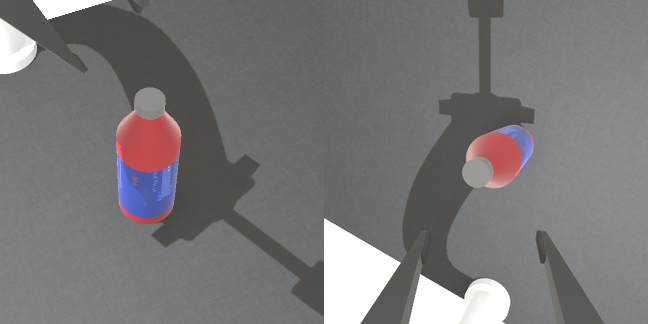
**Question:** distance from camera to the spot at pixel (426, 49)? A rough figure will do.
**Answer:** 46 cm.

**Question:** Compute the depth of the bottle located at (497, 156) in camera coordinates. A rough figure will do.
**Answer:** 29 cm.

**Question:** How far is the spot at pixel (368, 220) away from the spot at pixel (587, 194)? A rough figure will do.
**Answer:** 45 cm.

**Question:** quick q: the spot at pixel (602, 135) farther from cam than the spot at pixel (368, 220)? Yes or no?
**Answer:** No.

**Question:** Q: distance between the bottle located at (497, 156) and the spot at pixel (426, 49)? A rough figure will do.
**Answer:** 28 cm.

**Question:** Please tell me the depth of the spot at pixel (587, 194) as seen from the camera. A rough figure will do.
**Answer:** 43 cm.

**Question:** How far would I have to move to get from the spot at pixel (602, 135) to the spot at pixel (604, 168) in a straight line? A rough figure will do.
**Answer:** 5 cm.

